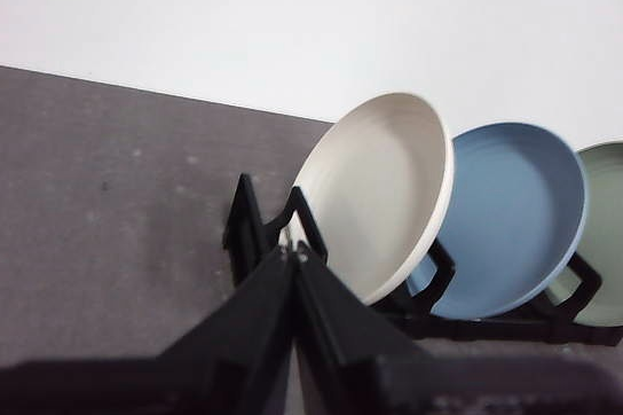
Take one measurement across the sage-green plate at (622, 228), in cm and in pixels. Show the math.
Actual size: about 19.3 cm
Opposite edges: (612, 142), (612, 325)
Size in pixels = 325 - 142 = 183 px
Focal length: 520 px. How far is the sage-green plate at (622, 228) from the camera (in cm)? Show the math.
Distance from the camera = focal length * actual size / size in pixels = 520 * 19.3 / 183 = 54.8 cm
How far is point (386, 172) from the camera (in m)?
0.47
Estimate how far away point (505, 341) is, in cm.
49.9
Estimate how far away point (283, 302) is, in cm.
10.5
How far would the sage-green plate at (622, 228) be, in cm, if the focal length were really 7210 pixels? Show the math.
Distance from the camera = focal length * actual size / size in pixels = 7210 * 19.3 / 183 = 760.4 cm
